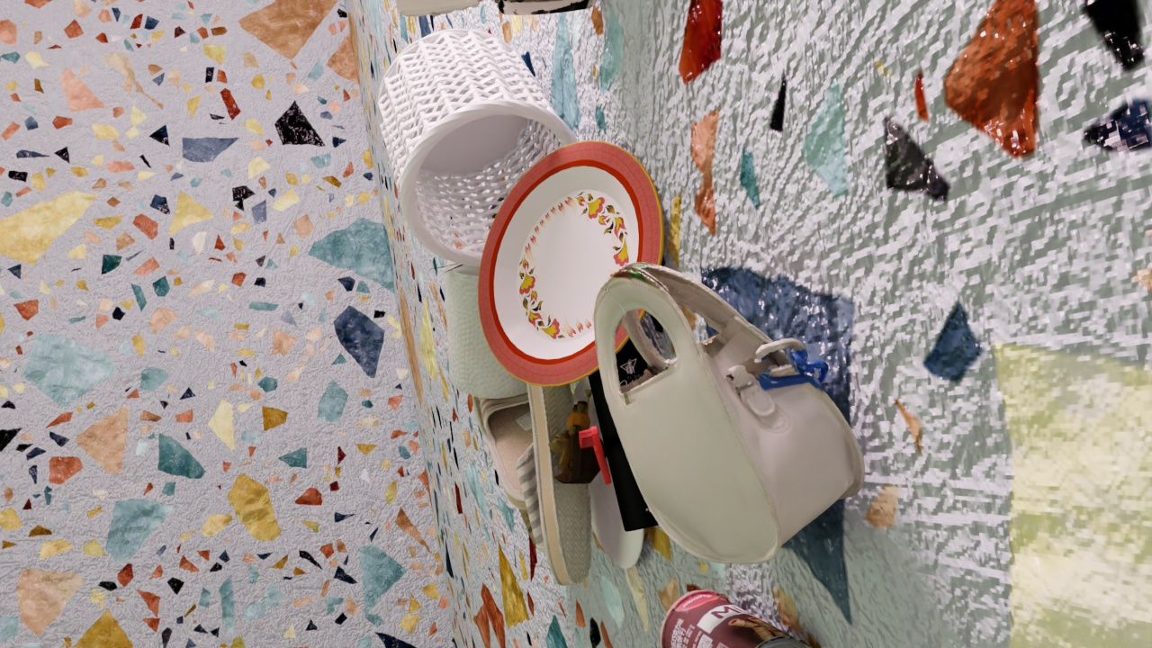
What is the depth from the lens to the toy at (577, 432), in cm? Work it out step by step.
Edges: (574, 404), (591, 482)
True size parallel to the image plane ≈ 8.4 cm
Size in pixels = sqrt((591 - 574)^2 + (482 - 404)^2) = 80 px
Focal length ≈ 830 px
Depth = focal length * true size / size in pixels = 830 * 8.4 / 80 = 87.2 cm
